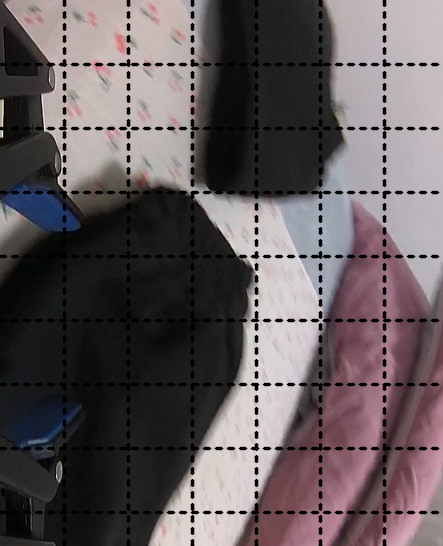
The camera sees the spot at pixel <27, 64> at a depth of 8.0 cm.
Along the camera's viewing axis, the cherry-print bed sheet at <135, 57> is 21.7 cm out.
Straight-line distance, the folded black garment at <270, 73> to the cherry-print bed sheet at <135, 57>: 12.7 cm.
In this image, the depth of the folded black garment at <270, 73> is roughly 29.6 cm.
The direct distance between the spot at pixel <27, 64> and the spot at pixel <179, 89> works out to 19.7 cm.
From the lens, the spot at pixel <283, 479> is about 61.5 cm away.
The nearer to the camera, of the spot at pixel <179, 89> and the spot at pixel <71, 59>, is the spot at pixel <71, 59>.
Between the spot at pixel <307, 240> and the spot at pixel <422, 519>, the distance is 221.5 cm.
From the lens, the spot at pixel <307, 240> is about 54.9 cm away.
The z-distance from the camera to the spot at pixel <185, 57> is 25.8 cm.
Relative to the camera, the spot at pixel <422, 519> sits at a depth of 176.5 cm.
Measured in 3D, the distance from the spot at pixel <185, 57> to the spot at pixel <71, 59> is 10.6 cm.
